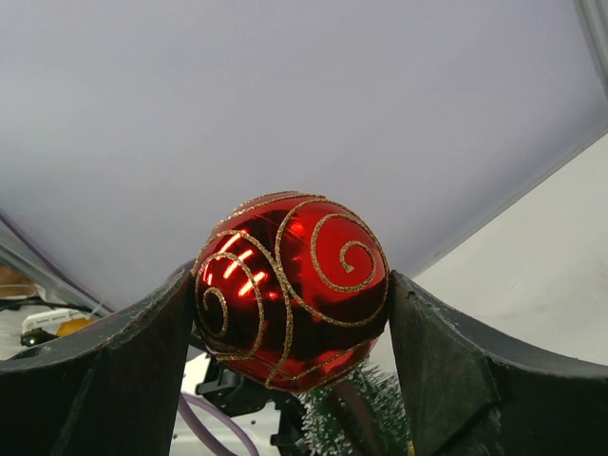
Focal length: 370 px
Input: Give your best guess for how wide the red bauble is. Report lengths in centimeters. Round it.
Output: 7 cm
